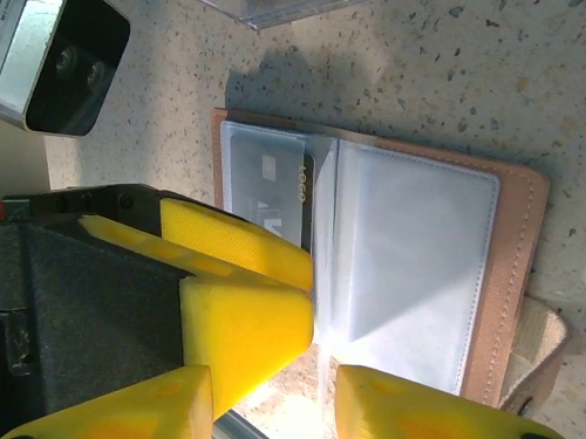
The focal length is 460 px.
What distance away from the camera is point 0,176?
13.5cm

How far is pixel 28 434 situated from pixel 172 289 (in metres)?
0.037

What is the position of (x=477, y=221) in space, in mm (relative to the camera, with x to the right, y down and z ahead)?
(56, 1, 144)

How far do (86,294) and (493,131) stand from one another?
122mm

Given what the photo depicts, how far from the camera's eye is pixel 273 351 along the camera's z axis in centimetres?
10.9

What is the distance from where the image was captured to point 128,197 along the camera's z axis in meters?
0.169

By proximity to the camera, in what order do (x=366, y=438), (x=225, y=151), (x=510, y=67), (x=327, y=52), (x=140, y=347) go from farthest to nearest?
1. (x=225, y=151)
2. (x=327, y=52)
3. (x=510, y=67)
4. (x=140, y=347)
5. (x=366, y=438)

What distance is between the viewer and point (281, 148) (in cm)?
19.4

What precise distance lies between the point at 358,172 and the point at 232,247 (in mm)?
53

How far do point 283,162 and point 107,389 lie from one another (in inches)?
4.76

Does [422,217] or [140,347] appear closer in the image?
[140,347]

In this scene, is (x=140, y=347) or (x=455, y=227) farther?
(x=455, y=227)

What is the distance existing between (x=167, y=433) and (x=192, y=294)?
0.034 m

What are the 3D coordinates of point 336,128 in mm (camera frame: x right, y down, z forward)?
(17, -36, 183)

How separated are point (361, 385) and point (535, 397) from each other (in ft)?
0.329

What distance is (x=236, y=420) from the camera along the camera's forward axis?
31.0cm

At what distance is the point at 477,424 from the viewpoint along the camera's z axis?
0.220 feet

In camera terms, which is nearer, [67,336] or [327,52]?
[67,336]

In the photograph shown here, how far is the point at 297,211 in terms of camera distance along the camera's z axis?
196mm

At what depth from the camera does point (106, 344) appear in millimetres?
96

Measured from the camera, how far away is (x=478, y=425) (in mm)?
67

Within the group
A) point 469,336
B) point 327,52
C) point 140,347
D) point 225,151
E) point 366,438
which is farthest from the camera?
point 225,151

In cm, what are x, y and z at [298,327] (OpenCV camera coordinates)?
(0.1, 2.7, 11.4)
